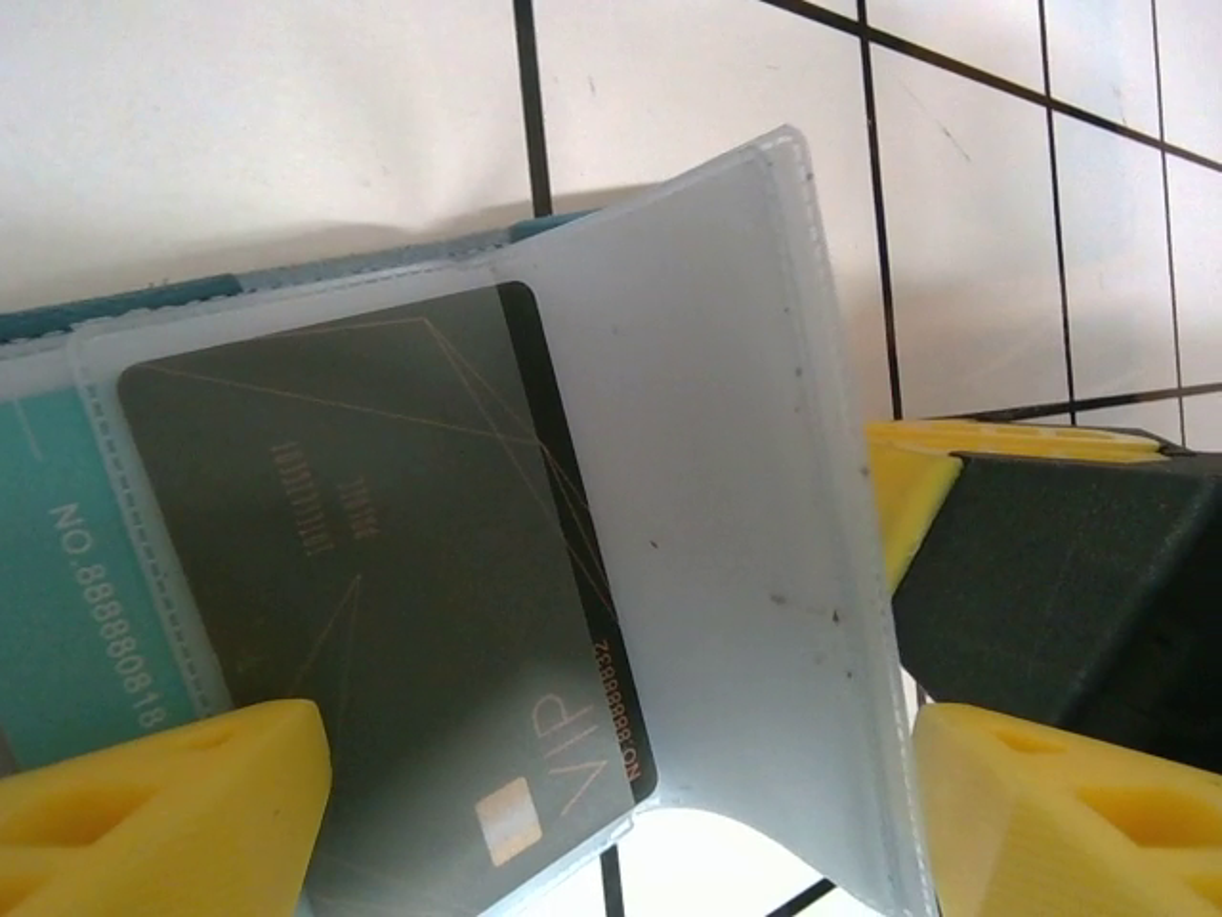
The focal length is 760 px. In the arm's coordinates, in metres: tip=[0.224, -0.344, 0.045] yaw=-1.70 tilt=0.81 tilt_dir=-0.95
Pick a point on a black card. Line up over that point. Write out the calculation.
Black card: pixel (382, 574)
Going straight down, the gripper lands at: (511, 695)
Offset right in the image ≈ -0.021 m
Offset up in the image ≈ 0.019 m
Image right, in the arm's axes = (cos(yaw), sin(yaw)) = (cos(-1.70), sin(-1.70)) = (-0.129, -0.992)
Image up, in the arm's axes = (-sin(yaw), cos(yaw)) = (0.992, -0.129)
Move = offset right × image right + offset up × image up = -0.021 × (-0.129, -0.992) + 0.019 × (0.992, -0.129) = (0.022, 0.018) m
Target = tip + move = (0.224, -0.344) + (0.022, 0.018) = (0.246, -0.326) m
Distance to move = √(0.022² + 0.018²) = 0.028 m
Lined up before moving (within 0.02 m)? 0.028 ≥ 0.02, so no
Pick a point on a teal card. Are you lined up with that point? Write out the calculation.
Teal card: pixel (77, 574)
Going straight down, the gripper lands at: (511, 695)
Offset right in the image ≈ -0.055 m
Offset up in the image ≈ 0.021 m
Image right, in the arm's axes = (cos(yaw), sin(yaw)) = (cos(-1.70), sin(-1.70)) = (-0.129, -0.992)
Image up, in the arm's axes = (-sin(yaw), cos(yaw)) = (0.992, -0.129)
Move = offset right × image right + offset up × image up = -0.055 × (-0.129, -0.992) + 0.021 × (0.992, -0.129) = (0.028, 0.052) m
Target = tip + move = (0.224, -0.344) + (0.028, 0.052) = (0.252, -0.292) m
Distance to move = √(0.028² + 0.052²) = 0.059 m
Lined up (within 0.02 m)? 0.059 ≥ 0.02, so no
